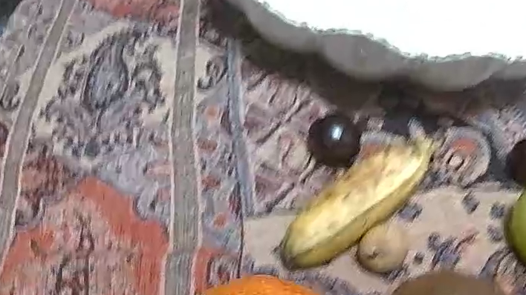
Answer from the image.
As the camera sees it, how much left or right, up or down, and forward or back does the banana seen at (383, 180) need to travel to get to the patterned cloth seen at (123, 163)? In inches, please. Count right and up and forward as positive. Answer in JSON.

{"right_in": -5.3, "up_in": 0.4, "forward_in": 1.3}

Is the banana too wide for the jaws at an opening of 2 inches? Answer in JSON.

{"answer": false}

